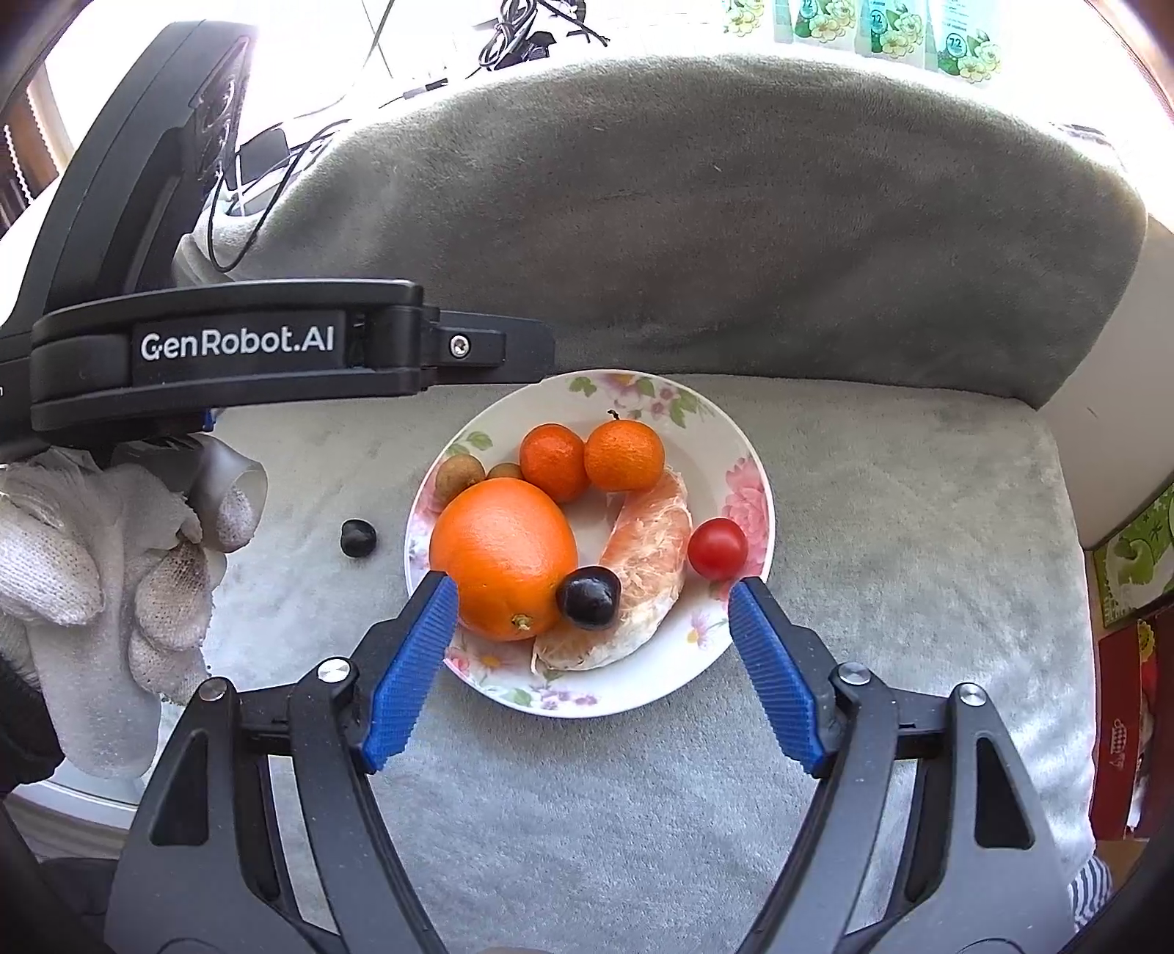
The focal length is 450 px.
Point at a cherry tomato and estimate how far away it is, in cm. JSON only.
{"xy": [719, 541], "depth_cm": 17.6}
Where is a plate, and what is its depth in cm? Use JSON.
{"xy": [715, 459], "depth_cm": 21.8}
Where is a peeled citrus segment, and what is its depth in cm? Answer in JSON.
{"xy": [646, 548], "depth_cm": 18.6}
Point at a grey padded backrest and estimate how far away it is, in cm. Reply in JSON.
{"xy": [789, 213], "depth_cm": 17.4}
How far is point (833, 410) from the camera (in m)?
0.244
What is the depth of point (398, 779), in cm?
17.4
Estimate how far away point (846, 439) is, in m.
0.231
